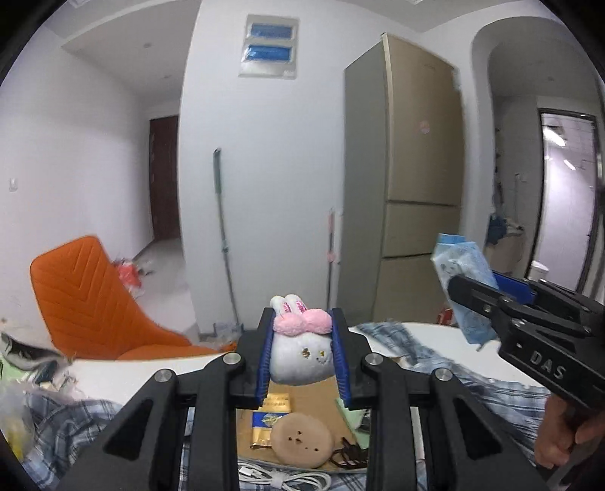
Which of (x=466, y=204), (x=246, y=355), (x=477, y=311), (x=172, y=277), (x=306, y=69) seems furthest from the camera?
(x=172, y=277)

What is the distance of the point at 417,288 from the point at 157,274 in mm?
2693

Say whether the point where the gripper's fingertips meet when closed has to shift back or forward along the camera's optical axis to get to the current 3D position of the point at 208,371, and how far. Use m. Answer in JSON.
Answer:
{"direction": "back", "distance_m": 0.065}

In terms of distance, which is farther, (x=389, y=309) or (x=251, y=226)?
(x=251, y=226)

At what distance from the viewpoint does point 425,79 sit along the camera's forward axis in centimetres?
73.6

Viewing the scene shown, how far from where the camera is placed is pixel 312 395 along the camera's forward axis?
302 millimetres

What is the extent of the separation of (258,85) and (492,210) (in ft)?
5.862

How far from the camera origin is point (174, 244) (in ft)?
11.279

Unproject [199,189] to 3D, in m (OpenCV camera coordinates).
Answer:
(-0.560, -0.354, 1.142)

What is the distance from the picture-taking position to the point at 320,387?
31.7 cm

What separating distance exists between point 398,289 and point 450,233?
17.00 inches

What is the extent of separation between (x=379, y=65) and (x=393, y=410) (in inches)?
47.06

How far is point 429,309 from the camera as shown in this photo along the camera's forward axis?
1210mm

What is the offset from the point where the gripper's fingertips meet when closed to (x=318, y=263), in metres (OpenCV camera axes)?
(0.100, 0.019, 1.338)

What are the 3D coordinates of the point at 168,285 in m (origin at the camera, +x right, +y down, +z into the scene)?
(-1.430, 0.329, 2.173)

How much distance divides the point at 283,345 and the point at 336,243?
54.84 inches

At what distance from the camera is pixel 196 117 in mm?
1001

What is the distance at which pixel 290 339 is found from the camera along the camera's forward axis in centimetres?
9.5

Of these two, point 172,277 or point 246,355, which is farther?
point 172,277

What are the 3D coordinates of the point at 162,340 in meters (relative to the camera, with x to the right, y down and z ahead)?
(-0.539, 0.328, 0.728)

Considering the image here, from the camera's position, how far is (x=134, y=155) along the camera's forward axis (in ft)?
8.345

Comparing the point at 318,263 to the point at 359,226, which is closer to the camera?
the point at 359,226

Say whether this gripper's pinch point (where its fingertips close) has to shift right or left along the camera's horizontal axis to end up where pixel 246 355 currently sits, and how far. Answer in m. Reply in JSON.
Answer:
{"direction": "left", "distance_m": 0.021}

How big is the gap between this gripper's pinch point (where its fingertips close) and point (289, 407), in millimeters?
220

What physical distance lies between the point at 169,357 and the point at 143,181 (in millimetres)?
3537

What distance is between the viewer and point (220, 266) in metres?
1.306

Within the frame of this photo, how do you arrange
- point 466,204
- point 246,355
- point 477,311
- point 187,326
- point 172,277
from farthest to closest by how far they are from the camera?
point 172,277
point 187,326
point 466,204
point 477,311
point 246,355
